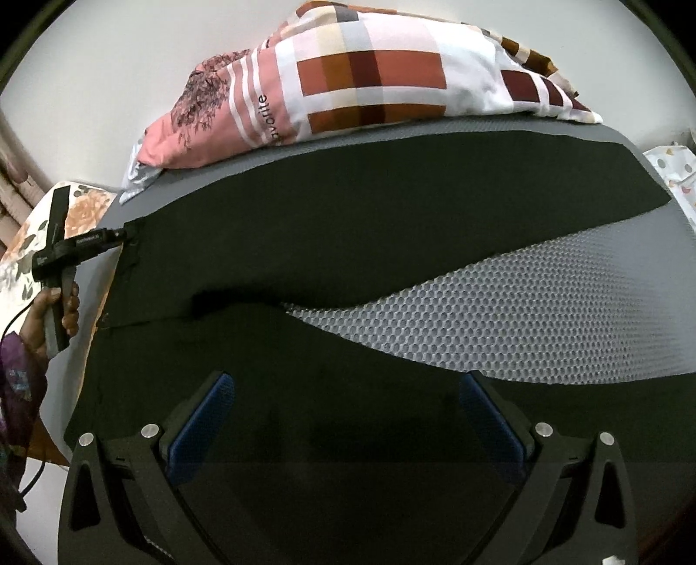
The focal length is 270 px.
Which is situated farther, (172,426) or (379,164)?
(379,164)

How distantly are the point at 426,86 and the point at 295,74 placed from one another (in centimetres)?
15.0

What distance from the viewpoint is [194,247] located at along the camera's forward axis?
23.8 cm

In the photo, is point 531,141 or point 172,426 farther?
point 531,141

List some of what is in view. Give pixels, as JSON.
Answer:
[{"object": "grey mesh mat", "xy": [522, 313]}]

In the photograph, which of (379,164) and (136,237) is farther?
(136,237)

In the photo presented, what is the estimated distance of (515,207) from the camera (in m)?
0.189

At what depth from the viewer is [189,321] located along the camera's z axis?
0.192 metres

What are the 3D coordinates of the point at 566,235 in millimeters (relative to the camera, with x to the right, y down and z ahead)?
(189, -54, 171)

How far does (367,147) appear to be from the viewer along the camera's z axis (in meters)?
0.257

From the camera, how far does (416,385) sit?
0.475 feet

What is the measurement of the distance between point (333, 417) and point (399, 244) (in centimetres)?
12.6

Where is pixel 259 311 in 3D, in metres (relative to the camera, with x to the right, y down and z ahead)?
(-0.062, 0.010, 0.184)

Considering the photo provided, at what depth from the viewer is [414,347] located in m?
0.163

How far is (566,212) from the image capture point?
178mm

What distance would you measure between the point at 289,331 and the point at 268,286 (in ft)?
0.120

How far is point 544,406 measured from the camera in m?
0.120
